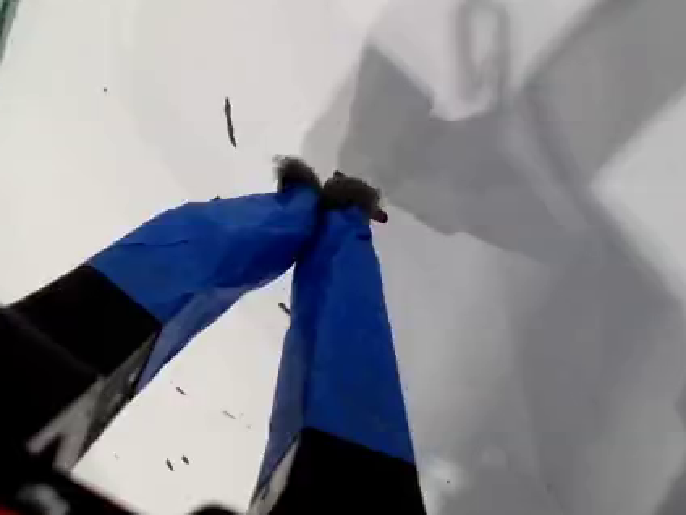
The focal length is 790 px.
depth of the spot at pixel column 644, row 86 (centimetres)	12.4
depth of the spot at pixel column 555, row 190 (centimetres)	13.7
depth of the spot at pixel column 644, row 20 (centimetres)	12.1
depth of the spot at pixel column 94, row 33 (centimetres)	19.9
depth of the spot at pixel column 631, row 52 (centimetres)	12.3
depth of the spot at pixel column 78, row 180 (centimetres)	22.3
